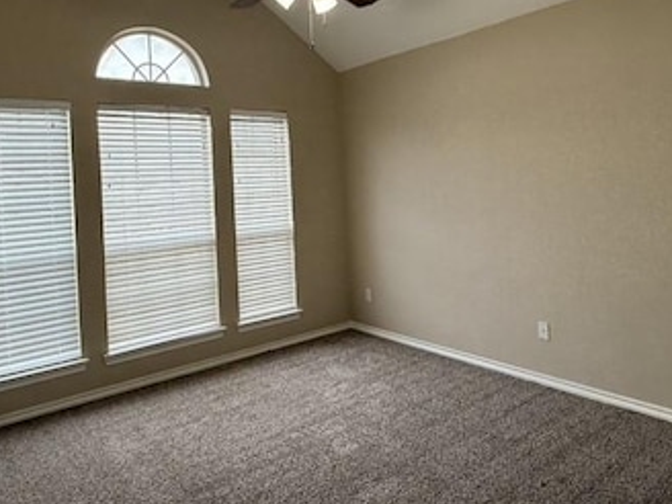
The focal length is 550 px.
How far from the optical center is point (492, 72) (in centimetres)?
378

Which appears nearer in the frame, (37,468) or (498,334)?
(37,468)

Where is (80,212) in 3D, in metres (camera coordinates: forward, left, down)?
(3.57, 1.70, -0.28)

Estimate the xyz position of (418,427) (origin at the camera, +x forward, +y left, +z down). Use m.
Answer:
(3.28, -0.46, 0.96)

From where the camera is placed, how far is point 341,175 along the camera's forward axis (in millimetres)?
5090

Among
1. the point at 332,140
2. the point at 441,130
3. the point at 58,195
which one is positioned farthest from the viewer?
the point at 332,140

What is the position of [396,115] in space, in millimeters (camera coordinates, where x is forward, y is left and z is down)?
(4499, -501, -1165)

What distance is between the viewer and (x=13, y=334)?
3442 millimetres

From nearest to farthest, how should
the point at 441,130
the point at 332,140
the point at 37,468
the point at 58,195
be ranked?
the point at 37,468 → the point at 58,195 → the point at 441,130 → the point at 332,140

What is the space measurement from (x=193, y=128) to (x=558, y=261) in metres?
2.76

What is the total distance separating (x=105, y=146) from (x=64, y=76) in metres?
0.52

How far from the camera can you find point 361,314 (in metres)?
5.21

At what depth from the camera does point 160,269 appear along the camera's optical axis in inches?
158

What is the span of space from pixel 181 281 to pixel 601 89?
3.14m

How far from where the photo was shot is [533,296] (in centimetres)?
384

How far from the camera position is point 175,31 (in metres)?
3.85

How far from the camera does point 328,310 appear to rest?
5.11 meters

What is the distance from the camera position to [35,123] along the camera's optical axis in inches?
133

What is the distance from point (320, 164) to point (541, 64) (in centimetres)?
209

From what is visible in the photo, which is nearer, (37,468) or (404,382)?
(37,468)

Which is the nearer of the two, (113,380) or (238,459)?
(238,459)

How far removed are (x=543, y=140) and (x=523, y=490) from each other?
2.10 meters

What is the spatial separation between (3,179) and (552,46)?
11.7 feet
